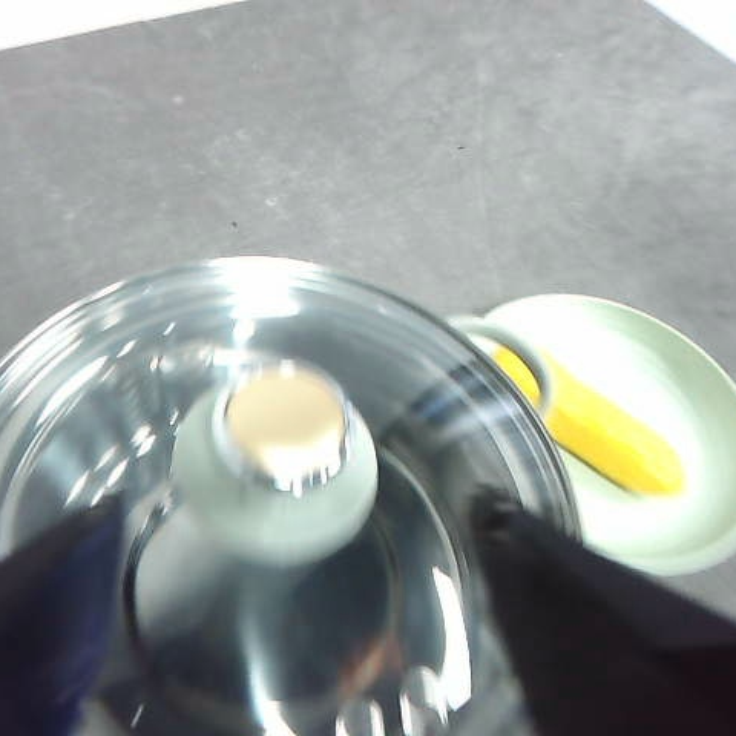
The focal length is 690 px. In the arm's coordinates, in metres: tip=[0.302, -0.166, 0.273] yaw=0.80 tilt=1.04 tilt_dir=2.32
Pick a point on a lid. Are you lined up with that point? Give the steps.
Lid: at (296, 436)
Where the gripper would land if lowered straight down: (270, 689)
Offset right in the image ≈ 0.004 m
Offset up in the image ≈ 0.055 m
Image right, in the arm's axes = (cos(yaw), sin(yaw)) = (cos(0.80), sin(0.80)) = (0.697, 0.717)
Image up, in the arm's axes = (-sin(yaw), cos(yaw)) = (-0.717, 0.697)
Move = offset right × image right + offset up × image up = 0.004 × (0.697, 0.717) + 0.055 × (-0.717, 0.697) = (-0.037, 0.041) m
Target = tip + move = (0.302, -0.166) + (-0.037, 0.041) = (0.265, -0.125) m
Length of the move = √((-0.037)² + 0.041²) = 0.055 m
Lined up (within 0.02 m)? 0.055 ≥ 0.02, so no
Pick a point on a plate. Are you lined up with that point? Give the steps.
Plate: at (630, 356)
Where the gripper would land if lowered straight down: (270, 689)
Offset right in the image ≈ 0.248 m
Offset up in the image ≈ 0.247 m
Image right, in the arm's axes = (cos(yaw), sin(yaw)) = (cos(0.80), sin(0.80)) = (0.697, 0.717)
Image up, in the arm's axes = (-sin(yaw), cos(yaw)) = (-0.717, 0.697)
Move = offset right × image right + offset up × image up = 0.248 × (0.697, 0.717) + 0.247 × (-0.717, 0.697) = (-0.004, 0.350) m
Target = tip + move = (0.302, -0.166) + (-0.004, 0.350) = (0.298, 0.184) m
Length of the move = √((-0.004)² + 0.350²) = 0.350 m
Lined up (within 0.02 m)? 0.350 ≥ 0.02, so no
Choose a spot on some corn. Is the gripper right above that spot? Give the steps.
Corn: at (586, 422)
Where the gripper would land if lowered straight down: (270, 689)
Offset right in the image ≈ 0.186 m
Offset up in the image ≈ 0.171 m
Image right, in the arm's axes = (cos(yaw), sin(yaw)) = (cos(0.80), sin(0.80)) = (0.697, 0.717)
Image up, in the arm's axes = (-sin(yaw), cos(yaw)) = (-0.717, 0.697)
Move = offset right × image right + offset up × image up = 0.186 × (0.697, 0.717) + 0.171 × (-0.717, 0.697) = (0.007, 0.253) m
Target = tip + move = (0.302, -0.166) + (0.007, 0.253) = (0.309, 0.087) m
Length of the move = √(0.007² + 0.253²) = 0.253 m
Lined up (within 0.02 m)? 0.253 ≥ 0.02, so no
